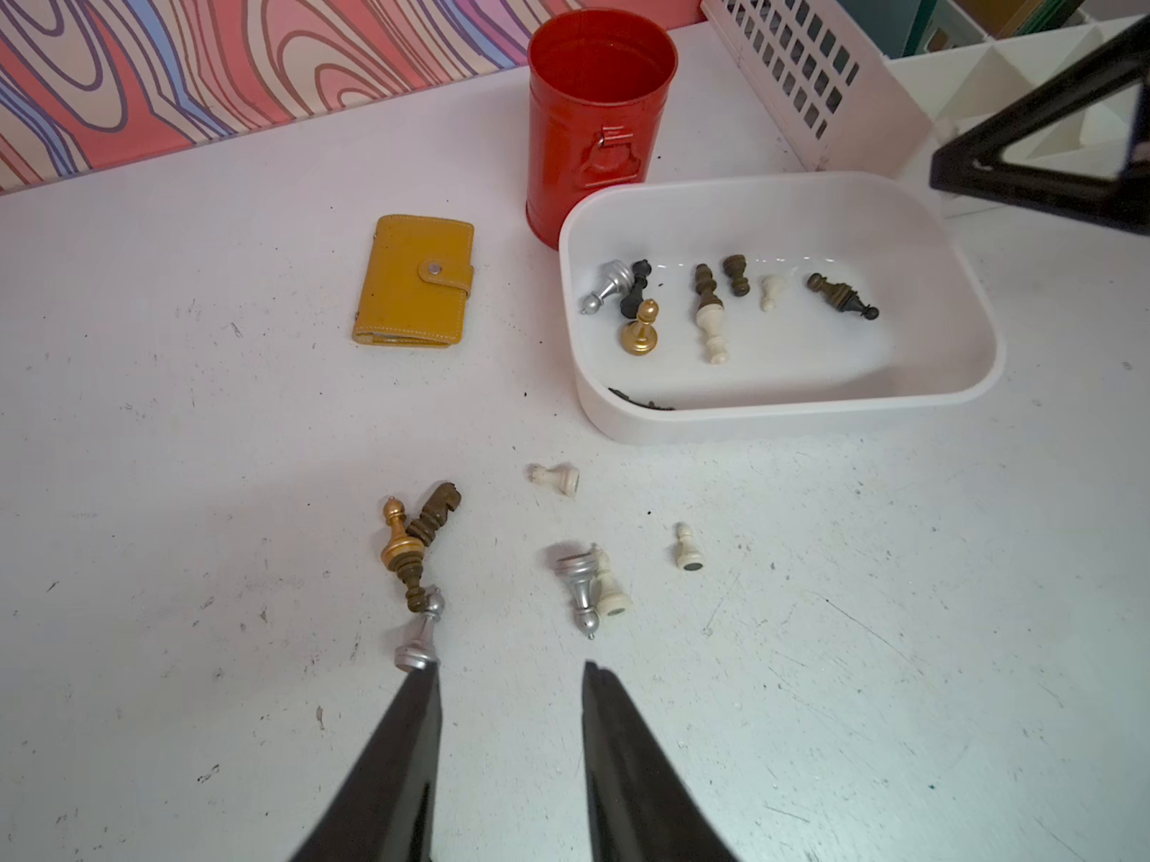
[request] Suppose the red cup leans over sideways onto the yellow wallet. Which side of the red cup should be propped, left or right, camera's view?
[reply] left
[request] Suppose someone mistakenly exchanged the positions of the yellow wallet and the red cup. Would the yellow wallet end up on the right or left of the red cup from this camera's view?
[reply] right
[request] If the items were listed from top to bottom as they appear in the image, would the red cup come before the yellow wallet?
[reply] yes
